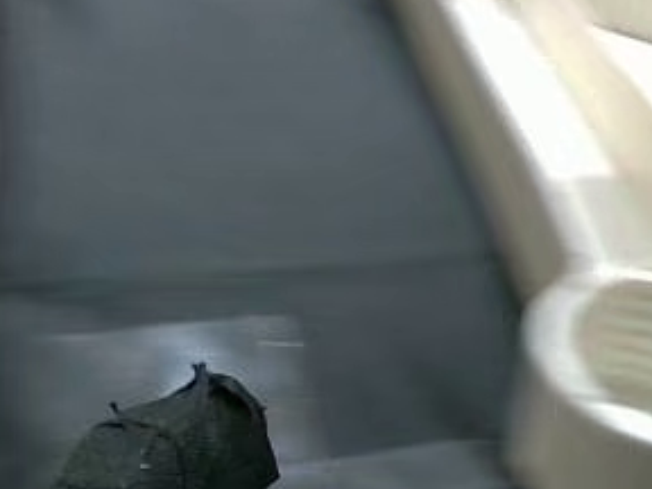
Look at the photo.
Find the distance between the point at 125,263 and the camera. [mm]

Measured from the camera, the point at 125,263 is 283 millimeters away.

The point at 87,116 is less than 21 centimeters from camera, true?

No

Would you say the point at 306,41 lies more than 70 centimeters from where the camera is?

No

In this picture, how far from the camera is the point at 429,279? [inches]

The range from the camera to the point at 429,279 is 11.1 inches.

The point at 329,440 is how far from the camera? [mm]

Looking through the camera, the point at 329,440 is about 226 millimeters away.

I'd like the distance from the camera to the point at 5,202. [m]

Seen from the camera, the point at 5,202 lies at a depth of 0.311 meters.

